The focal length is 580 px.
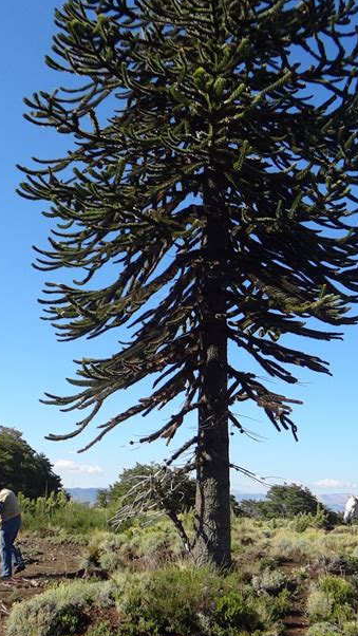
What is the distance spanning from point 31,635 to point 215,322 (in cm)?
492

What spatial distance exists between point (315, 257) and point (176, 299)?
7.54 ft

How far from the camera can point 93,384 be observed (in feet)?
30.3

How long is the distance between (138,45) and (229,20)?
69.4 inches

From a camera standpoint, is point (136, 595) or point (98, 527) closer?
point (136, 595)

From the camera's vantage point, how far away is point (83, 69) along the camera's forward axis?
9107 millimetres

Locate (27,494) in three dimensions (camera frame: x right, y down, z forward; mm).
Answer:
(-8603, 10014, 33345)

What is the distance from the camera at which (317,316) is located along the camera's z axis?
26.9 feet

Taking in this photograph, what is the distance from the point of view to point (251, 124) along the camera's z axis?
8858 mm

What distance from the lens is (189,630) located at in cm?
722

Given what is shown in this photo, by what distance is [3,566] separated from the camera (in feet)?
32.4

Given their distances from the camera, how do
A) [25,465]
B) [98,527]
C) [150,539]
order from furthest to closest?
[25,465]
[98,527]
[150,539]

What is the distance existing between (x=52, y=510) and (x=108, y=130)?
11.4m

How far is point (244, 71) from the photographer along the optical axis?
928cm

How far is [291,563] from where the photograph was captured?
11133 mm

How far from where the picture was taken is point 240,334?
9.19 metres

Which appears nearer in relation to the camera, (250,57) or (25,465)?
(250,57)

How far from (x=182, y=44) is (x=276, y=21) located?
5.33ft

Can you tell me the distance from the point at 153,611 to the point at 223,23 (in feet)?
26.8

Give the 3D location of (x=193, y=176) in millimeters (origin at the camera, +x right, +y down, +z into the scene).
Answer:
(246, -2361, 9582)

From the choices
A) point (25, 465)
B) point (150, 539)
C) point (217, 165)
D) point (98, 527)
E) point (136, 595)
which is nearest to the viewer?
point (136, 595)

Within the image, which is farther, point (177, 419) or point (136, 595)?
point (177, 419)

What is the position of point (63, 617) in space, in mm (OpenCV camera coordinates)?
(-1398, 3607, 7206)
